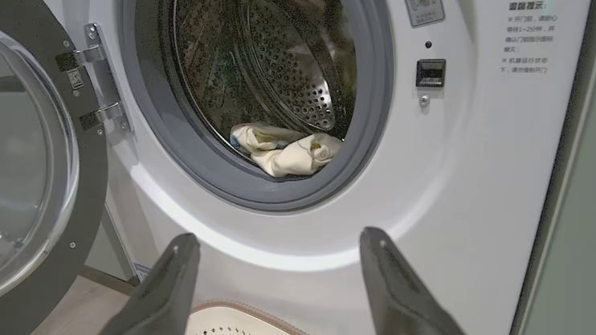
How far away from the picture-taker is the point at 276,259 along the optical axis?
1.688 ft

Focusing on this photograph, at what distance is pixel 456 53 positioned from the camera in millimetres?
312

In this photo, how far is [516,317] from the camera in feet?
1.25

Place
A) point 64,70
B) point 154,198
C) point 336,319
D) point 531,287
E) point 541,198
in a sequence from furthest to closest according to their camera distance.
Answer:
1. point 154,198
2. point 336,319
3. point 64,70
4. point 531,287
5. point 541,198

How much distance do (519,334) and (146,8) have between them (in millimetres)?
532

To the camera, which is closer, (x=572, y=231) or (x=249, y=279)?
(x=572, y=231)

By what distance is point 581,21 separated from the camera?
25.4 centimetres

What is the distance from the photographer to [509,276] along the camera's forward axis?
1.180ft

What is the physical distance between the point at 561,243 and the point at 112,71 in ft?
1.71

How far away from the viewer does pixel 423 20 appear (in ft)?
1.02

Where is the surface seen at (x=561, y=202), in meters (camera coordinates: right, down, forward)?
(0.205, 0.027, 0.310)

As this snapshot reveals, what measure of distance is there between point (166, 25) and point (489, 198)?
16.80 inches

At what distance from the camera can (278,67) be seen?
0.70 m

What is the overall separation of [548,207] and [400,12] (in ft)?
0.64

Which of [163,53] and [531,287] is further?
[163,53]

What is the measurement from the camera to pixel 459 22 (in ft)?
0.99

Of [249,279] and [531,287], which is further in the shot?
[249,279]

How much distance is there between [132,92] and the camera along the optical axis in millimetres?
503

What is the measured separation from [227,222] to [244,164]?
0.09 metres

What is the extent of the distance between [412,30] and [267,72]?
427 mm

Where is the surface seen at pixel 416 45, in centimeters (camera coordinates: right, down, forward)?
(9.4, -9.7, 32.3)

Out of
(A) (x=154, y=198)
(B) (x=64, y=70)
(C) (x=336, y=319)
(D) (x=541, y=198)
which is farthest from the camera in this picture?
(A) (x=154, y=198)

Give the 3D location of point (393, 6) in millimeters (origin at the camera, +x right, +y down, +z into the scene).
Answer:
(74, -126, 317)
